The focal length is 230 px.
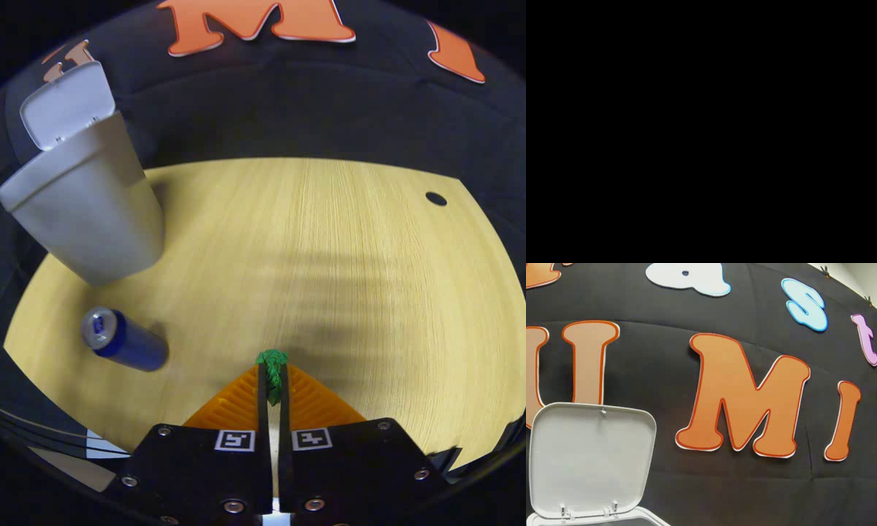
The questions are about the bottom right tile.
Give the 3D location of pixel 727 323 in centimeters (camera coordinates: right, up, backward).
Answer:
(7.9, 21.7, -58.3)

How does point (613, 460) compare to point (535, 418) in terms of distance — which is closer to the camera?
point (535, 418)

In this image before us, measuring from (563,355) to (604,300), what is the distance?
0.199 meters

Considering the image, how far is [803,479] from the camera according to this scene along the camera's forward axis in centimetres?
65.6

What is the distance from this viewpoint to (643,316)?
525 mm

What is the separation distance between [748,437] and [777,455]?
0.121 m

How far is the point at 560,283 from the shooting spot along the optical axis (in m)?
0.482

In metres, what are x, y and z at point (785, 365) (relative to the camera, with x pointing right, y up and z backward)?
(0.240, 0.101, -0.614)

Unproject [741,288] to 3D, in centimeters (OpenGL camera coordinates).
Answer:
(14.5, 36.2, -61.5)

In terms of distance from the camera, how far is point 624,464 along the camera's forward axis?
347 millimetres

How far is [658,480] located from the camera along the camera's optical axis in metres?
0.522

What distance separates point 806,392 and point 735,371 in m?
0.251

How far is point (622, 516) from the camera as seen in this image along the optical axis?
0.333 metres

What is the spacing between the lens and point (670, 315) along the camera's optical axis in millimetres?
544

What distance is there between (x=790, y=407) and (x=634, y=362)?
1.415 feet

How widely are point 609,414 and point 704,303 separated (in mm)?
434

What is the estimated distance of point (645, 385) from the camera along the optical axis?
1.668 ft

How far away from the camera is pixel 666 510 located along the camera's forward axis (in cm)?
53.2

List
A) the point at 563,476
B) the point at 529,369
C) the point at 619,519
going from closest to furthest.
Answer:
the point at 563,476 < the point at 619,519 < the point at 529,369

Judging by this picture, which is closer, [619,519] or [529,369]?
[619,519]

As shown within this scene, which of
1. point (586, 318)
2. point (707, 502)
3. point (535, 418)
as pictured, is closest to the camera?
point (535, 418)

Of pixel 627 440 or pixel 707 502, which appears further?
pixel 707 502

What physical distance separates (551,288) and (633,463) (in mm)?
569
